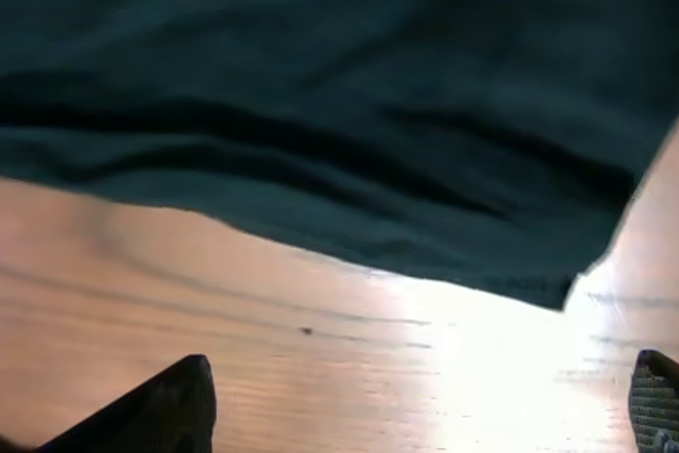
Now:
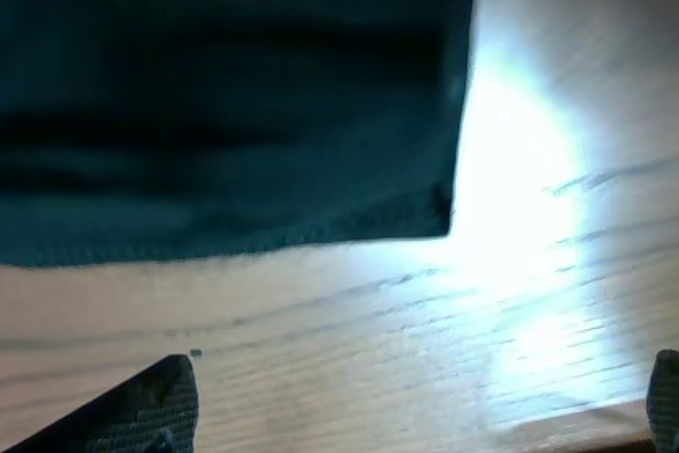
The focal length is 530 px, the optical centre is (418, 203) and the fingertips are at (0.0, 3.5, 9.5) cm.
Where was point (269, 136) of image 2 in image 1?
[483, 208]
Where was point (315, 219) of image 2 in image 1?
[477, 270]
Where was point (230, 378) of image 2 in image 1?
[321, 360]
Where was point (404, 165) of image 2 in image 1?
[562, 256]
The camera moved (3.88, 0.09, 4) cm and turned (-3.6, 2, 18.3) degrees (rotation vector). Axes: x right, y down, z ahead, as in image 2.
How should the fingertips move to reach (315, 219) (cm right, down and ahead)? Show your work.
In image 1: (477, 270)
Lens distortion: small
With the camera's turn undone = (477, 270) rotated by (3.6, -2, -18.3) degrees = (471, 218)
Disparity in x = 471 - 315 = 156 px
Pixels from centre = 471 - 418 = 53 px
Depth = (focal length · move right - pixels from centre · move ahead) / disparity = (530 · 3.88 - 53 · 4) / 156 = (2056.4 - 212) / 156 = 1844.4 / 156 = 11.8 cm
Right of the camera = (x - centre x) · depth / focal length = (315 - 418) · 11.8 / 530 = -2.3 cm
Down from the camera = (y - centre y) · depth / focal length = (219 - 203) · 11.8 / 530 = 0.4 cm
From the fingertips = (right, down, depth) - fingertips = (-2.3, 0.4, 11.8) - (0.0, 3.5, 9.5) = (-2.3, -3.1, 2.3) cm
Is that point where the fingertips would close? no
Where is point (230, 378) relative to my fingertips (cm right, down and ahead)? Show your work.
In image 1: (321, 360)
Lens distortion: small
With the camera's turn undone = (321, 360) rotated by (3.6, -2, -18.3) degrees = (352, 351)
Disparity in x = 352 - 230 = 122 px
Pixels from centre = 352 - 418 = -66 px
Depth = (focal length · move right - pixels from centre · move ahead) / disparity = (530 · 3.88 - (-66) · 4) / 122 = (2056.4 - (-264)) / 122 = 2320.4 / 122 = 19.0 cm
Right of the camera = (x - centre x) · depth / focal length = (230 - 418) · 19.0 / 530 = -6.7 cm
Down from the camera = (y - centre y) · depth / focal length = (378 - 203) · 19.0 / 530 = 6.3 cm
From the fingertips = (right, down, depth) - fingertips = (-6.7, 6.3, 19.0) - (0.0, 3.5, 9.5) = (-6.7, 2.8, 9.5) cm
Is that point where the fingertips would close? no
